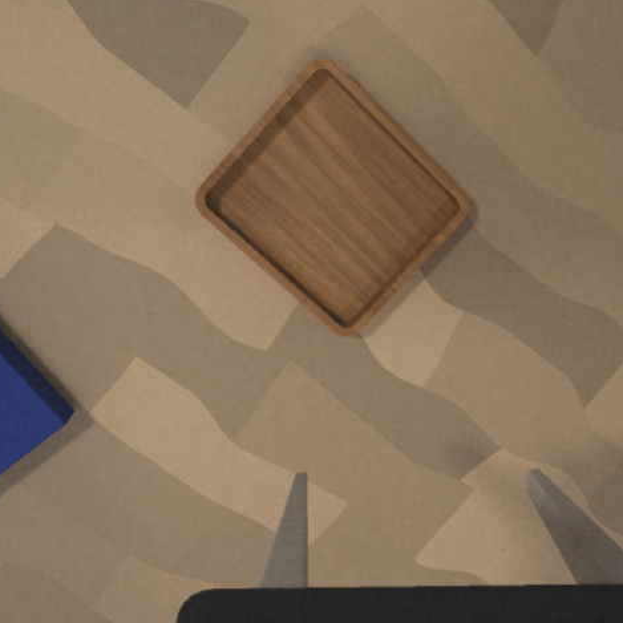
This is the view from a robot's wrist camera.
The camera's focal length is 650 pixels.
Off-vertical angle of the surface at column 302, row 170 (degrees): 90 deg
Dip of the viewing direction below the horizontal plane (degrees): 76 deg
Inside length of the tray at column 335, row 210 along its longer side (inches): 3 in
